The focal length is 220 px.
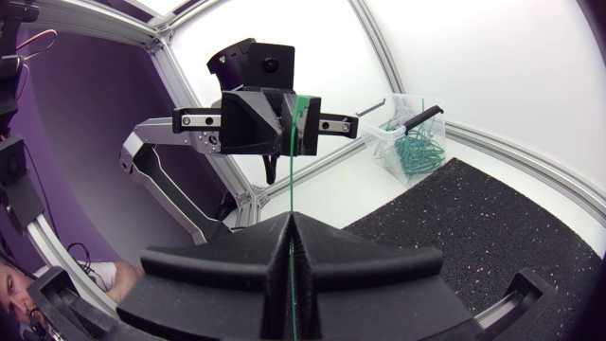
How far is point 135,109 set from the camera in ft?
4.537

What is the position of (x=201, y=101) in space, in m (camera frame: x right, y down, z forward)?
(-0.340, -0.213, 0.718)

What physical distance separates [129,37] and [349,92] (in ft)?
2.648

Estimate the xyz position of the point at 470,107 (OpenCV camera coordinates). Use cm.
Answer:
(49.7, -14.8, 44.4)

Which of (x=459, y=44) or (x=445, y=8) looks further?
(x=459, y=44)

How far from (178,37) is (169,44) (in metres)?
0.046

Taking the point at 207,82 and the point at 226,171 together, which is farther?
the point at 226,171

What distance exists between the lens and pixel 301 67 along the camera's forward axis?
0.719 meters

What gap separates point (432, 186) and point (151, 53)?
3.206 feet

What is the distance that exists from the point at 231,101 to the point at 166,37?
73.4 centimetres

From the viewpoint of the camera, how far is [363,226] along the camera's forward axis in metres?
0.449

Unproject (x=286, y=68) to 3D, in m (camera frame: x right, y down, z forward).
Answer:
(-0.007, -0.084, 0.186)

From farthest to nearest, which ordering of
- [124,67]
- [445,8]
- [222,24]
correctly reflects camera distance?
[124,67] → [222,24] → [445,8]

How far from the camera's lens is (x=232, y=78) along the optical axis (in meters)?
0.238

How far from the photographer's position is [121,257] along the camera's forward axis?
93.3cm

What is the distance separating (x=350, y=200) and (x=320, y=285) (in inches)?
22.39

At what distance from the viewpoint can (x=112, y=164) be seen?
111.7 centimetres

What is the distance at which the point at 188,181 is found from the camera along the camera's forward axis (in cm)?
171.0

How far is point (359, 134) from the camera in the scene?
82.3 centimetres

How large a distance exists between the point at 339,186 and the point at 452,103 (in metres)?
0.455

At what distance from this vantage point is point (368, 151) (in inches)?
30.54

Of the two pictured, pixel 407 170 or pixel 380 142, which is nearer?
pixel 407 170

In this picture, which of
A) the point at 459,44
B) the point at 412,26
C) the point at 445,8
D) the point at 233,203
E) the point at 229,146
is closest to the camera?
the point at 229,146
